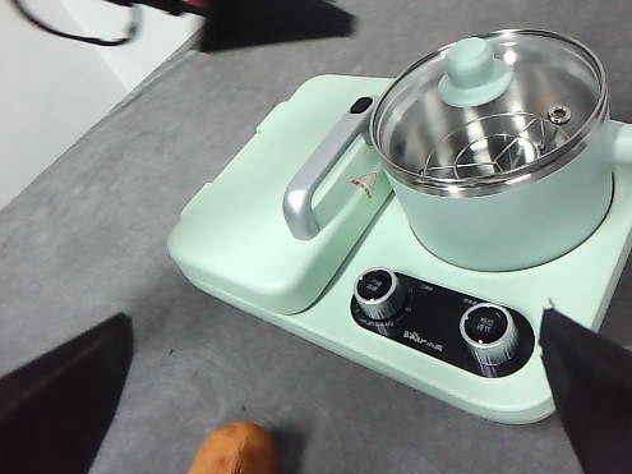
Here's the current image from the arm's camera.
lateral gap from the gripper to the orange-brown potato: left by 0.07m
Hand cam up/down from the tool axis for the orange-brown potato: down
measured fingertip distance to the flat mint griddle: 0.38m
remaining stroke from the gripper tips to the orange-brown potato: 0.19m
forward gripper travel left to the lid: 0.27m
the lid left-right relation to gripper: right
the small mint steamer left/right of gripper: right
